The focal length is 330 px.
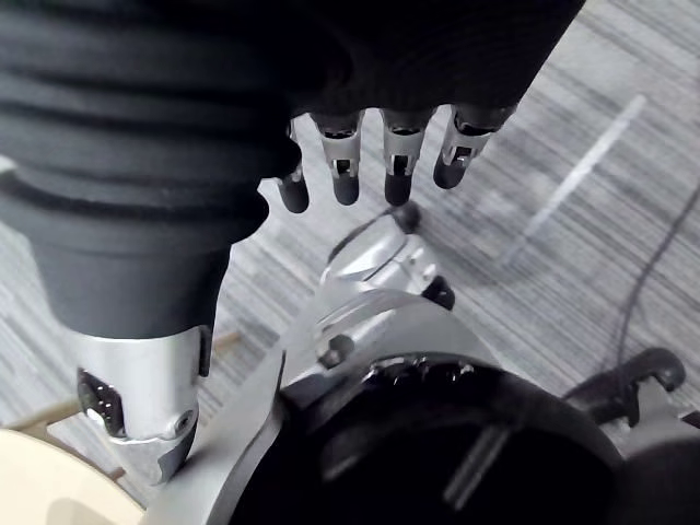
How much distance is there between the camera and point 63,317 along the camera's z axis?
71 mm

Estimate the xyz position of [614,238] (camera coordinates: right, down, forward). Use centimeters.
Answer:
(40.5, -5.2, 49.3)

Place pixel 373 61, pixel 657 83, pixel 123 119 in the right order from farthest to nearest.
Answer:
pixel 657 83
pixel 373 61
pixel 123 119

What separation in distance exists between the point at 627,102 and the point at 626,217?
0.543 ft

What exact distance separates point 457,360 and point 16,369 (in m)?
1.43

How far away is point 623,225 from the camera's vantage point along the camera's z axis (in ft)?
1.60

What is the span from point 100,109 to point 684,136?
0.68 meters

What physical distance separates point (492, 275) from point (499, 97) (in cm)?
50.0

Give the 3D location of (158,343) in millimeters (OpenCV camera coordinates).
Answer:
(-44, 17, 78)

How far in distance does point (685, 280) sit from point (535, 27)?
1.989ft

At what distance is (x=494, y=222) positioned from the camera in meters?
0.54

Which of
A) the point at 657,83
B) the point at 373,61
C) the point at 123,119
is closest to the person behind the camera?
the point at 123,119

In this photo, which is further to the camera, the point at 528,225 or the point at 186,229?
the point at 528,225

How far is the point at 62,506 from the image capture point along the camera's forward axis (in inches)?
12.65

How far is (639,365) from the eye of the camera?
0.49m

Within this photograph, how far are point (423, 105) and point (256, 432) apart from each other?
101 mm

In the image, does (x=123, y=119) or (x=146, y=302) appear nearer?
(x=123, y=119)

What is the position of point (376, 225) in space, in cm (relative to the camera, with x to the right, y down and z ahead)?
(3.3, -4.6, 31.5)

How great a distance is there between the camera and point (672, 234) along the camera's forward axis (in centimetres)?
47.0

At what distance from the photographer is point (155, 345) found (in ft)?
0.26

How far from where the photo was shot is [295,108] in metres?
0.06

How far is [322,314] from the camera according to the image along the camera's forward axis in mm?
186

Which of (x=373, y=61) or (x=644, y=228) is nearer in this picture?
(x=373, y=61)
